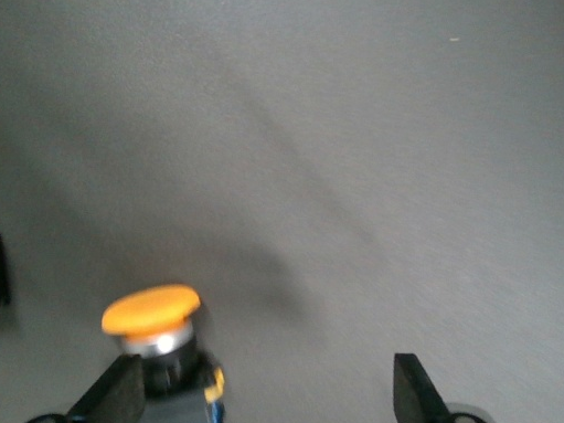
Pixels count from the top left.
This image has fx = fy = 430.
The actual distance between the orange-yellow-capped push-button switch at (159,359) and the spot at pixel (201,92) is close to 11.6 centimetres.
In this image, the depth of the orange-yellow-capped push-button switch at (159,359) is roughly 16.7 centimetres.
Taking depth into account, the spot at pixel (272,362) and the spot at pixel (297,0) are 16.9 centimetres apart.
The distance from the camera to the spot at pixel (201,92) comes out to 19.4 centimetres.
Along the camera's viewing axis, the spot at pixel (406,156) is 20.3 centimetres out.
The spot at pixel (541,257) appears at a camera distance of 21.1 centimetres.
